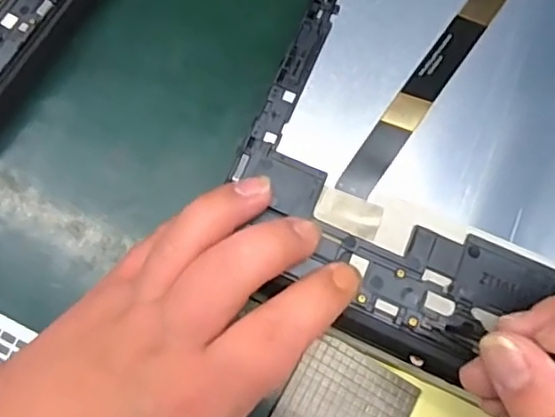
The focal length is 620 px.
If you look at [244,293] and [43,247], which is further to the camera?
[43,247]

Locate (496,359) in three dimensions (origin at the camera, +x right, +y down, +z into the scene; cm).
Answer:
(6.5, 4.5, 20.4)

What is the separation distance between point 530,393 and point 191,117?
0.192 metres

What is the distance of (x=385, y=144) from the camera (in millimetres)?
260

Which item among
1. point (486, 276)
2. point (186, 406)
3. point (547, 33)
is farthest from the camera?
point (547, 33)

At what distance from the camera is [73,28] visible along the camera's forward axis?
12.18 inches

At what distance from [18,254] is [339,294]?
0.157m

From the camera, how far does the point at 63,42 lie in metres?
0.307

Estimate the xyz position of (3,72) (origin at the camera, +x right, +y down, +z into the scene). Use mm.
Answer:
(-135, -66, 281)

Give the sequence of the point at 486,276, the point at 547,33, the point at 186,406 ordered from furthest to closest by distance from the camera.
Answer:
the point at 547,33 > the point at 486,276 > the point at 186,406

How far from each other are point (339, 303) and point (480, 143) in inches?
3.62

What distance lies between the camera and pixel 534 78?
0.904 feet

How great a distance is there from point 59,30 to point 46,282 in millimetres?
128

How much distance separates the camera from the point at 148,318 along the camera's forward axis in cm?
23.0

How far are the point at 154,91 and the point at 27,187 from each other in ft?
0.269

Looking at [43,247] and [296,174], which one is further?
[43,247]

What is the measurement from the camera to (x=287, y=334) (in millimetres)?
220

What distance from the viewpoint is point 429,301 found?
0.815ft

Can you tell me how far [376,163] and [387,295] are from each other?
53 mm

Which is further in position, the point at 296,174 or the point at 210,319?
the point at 296,174

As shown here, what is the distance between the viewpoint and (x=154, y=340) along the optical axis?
0.224 meters

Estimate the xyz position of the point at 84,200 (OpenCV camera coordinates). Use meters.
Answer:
(-0.097, -0.004, 0.296)

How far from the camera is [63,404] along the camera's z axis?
215 mm
